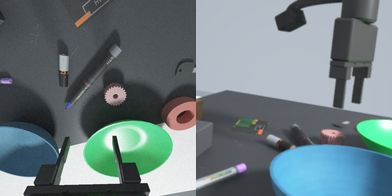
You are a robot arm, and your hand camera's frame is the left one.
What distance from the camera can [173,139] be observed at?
0.826 ft

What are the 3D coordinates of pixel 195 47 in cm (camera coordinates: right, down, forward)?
(14.9, -7.7, 15.8)

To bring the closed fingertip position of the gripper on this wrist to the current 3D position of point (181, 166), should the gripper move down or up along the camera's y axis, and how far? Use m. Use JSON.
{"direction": "down", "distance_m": 0.146}

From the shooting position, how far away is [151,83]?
0.606 ft

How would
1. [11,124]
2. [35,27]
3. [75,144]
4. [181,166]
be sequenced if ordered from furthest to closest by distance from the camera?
[181,166]
[75,144]
[11,124]
[35,27]

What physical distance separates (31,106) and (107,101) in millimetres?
153

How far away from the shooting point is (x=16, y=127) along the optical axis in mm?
171

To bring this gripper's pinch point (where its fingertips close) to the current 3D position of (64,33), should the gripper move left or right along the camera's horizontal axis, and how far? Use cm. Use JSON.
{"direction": "left", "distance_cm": 3.8}

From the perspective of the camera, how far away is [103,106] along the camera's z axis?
0.679 feet

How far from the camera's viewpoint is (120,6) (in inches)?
5.33

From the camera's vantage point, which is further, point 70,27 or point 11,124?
point 11,124

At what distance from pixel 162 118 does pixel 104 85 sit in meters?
0.140

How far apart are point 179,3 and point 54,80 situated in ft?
0.687

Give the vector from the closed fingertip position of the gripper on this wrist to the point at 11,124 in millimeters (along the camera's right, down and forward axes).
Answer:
(-136, -11, 35)

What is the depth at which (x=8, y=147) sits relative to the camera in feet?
0.793

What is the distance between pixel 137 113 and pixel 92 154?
0.138m

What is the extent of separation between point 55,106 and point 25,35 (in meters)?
0.124

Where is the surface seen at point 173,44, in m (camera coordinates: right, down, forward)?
(0.114, -0.081, 0.156)

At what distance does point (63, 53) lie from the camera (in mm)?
162

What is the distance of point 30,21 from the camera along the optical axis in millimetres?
143

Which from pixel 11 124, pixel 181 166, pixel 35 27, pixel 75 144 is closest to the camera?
pixel 35 27

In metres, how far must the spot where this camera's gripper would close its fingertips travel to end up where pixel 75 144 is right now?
0.142

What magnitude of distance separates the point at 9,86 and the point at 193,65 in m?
0.314

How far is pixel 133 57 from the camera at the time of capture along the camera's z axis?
16.5 cm

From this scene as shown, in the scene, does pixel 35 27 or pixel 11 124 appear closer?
pixel 35 27

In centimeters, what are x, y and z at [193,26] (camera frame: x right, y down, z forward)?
(13.4, -10.1, 14.5)

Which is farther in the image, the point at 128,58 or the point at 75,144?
the point at 75,144
